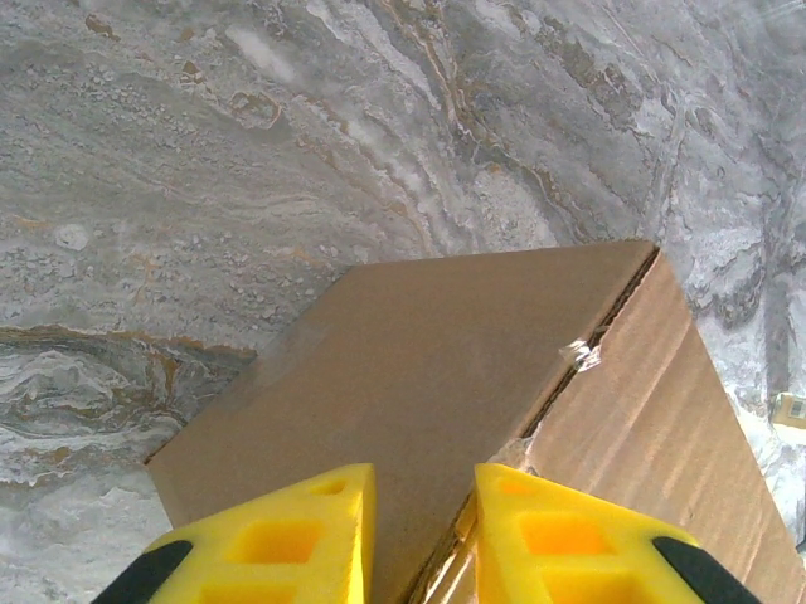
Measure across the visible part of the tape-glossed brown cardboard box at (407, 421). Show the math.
Real size: about 19.9 cm
Opposite edges: (193, 421), (737, 422)
Size in the image = sqrt((737 - 193)^2 + (422 - 421)^2) = 544 px
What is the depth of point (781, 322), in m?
0.555
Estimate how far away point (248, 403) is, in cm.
18.7
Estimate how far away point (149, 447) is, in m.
0.206
